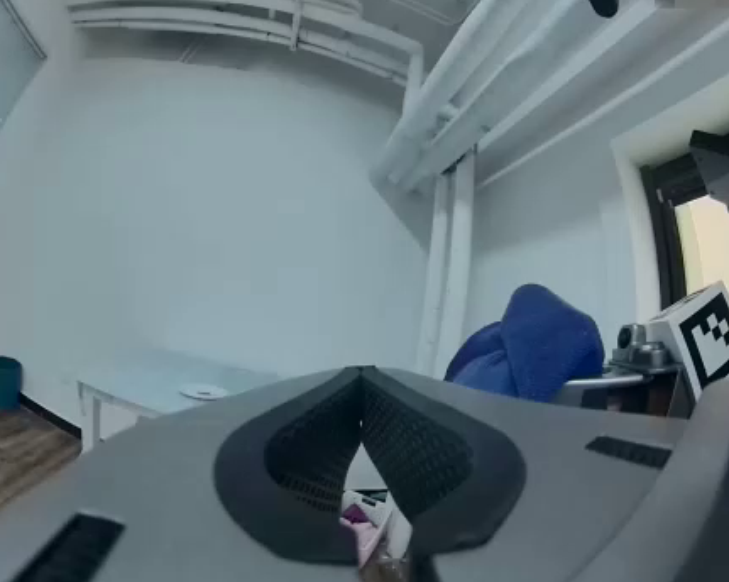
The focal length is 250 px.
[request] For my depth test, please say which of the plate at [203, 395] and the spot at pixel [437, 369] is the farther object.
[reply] The spot at pixel [437, 369].
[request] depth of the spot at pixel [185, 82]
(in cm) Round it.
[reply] 117cm.
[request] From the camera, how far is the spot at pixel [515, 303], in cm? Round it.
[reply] 20cm.
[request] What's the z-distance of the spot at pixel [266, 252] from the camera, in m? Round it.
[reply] 1.33m.
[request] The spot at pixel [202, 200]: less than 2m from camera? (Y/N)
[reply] Y.
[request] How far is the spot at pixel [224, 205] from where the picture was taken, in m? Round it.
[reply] 1.27m.
